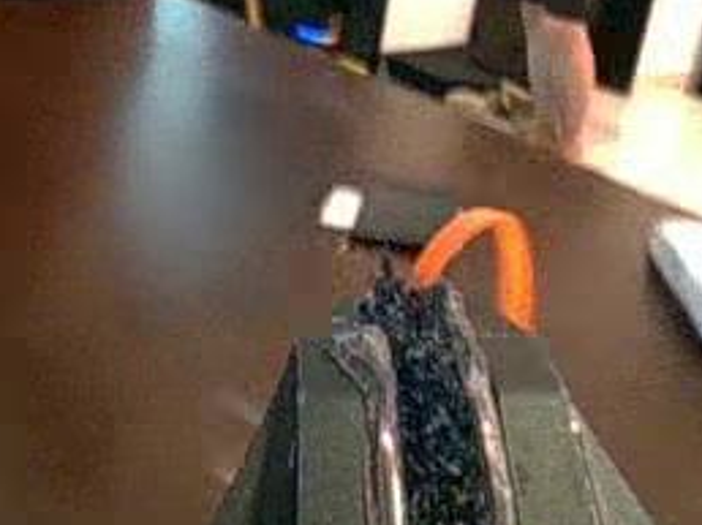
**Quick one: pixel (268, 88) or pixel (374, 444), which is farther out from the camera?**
pixel (268, 88)

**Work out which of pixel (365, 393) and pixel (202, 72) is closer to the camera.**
pixel (365, 393)

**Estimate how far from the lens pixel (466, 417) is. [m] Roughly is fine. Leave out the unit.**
0.09

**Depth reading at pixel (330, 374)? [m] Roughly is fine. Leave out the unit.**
0.09

